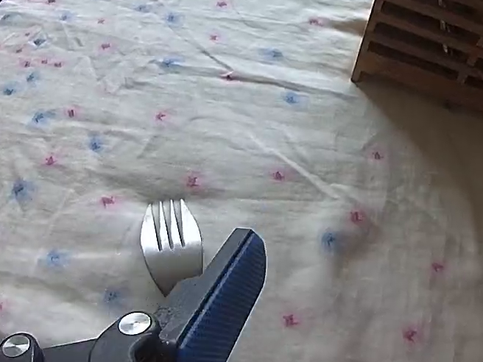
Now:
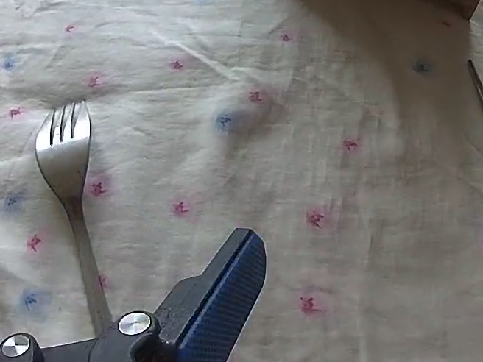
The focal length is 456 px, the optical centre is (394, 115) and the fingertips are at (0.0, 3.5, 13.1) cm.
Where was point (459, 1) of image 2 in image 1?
out of view
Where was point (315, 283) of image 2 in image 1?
out of view
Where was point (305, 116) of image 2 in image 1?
[397, 238]
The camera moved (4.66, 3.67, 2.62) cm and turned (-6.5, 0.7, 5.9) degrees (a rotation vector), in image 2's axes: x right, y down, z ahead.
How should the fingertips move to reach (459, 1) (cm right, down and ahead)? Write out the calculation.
Same point in image 1: out of view, so can't triangulate
Depth by eye ≈ 28.7 cm
Right of the camera ≈ 4.2 cm
Down from the camera ≈ -7.4 cm
Offset = (right, down, depth) - fingertips = (4.2, -7.4, 28.7) - (0.0, 3.5, 13.1) = (4.2, -10.9, 15.6) cm
Between the fingers? no
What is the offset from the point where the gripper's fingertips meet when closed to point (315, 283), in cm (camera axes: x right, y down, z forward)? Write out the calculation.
Same point in image 1: out of view, so can't triangulate
Depth by eye ≈ 16.3 cm
Right of the camera ≈ -3.0 cm
Down from the camera ≈ 6.4 cm
Offset = (right, down, depth) - fingertips = (-3.0, 6.4, 16.3) - (0.0, 3.5, 13.1) = (-3.0, 2.9, 3.2) cm
Between the fingers? no
